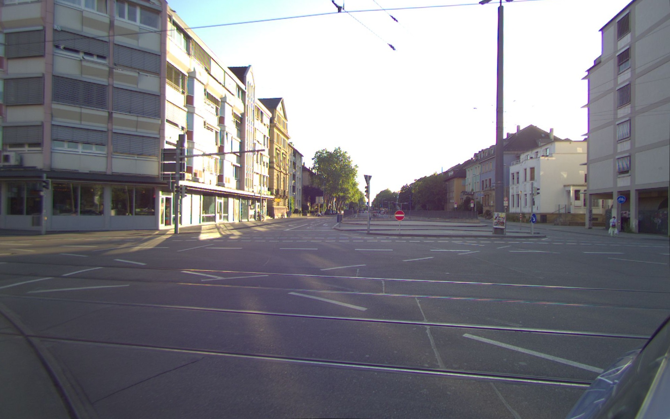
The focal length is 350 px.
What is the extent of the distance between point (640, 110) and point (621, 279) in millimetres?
30787

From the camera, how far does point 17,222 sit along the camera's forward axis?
895 inches

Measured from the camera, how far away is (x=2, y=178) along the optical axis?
71.3 ft

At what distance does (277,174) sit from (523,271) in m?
56.7

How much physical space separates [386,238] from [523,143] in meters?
62.0

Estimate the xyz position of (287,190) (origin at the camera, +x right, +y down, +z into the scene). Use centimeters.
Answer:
(-848, -286, 6837)

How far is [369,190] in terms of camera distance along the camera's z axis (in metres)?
23.5

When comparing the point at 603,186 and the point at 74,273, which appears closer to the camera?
the point at 74,273

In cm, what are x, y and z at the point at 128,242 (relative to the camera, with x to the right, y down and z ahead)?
(-899, 159, 1539)

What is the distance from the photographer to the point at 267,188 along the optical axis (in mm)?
54712

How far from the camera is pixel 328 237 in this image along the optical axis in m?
18.6

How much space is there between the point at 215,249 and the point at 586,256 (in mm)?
12771

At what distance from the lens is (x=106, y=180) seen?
78.4 ft

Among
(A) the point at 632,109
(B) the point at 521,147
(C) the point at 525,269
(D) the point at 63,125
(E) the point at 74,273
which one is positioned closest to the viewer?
(E) the point at 74,273

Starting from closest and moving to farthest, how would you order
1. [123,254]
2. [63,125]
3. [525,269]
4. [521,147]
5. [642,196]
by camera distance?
[525,269]
[123,254]
[63,125]
[642,196]
[521,147]

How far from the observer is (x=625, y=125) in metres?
31.2

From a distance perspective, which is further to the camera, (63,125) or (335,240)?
(63,125)

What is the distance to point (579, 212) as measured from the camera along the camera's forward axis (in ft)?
154

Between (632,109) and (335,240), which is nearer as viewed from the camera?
(335,240)

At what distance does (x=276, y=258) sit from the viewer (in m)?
10.3

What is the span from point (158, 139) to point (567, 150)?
5175 cm

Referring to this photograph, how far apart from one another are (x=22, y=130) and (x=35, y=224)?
6.75 metres

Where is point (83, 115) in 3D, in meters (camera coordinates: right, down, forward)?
(-16.31, -5.70, 22.84)
